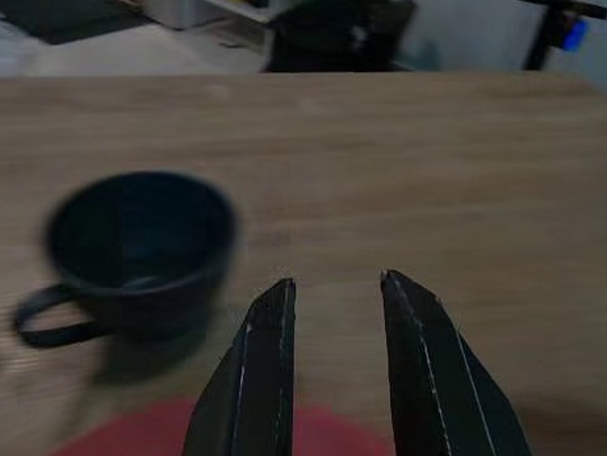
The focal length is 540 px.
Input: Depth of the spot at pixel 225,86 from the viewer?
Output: About 0.538 metres from the camera.
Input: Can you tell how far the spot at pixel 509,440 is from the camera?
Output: 0.068 metres or so.
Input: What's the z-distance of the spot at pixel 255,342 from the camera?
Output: It's roughly 0.083 metres from the lens.
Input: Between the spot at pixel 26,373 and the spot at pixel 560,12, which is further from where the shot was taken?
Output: The spot at pixel 560,12 is deeper.
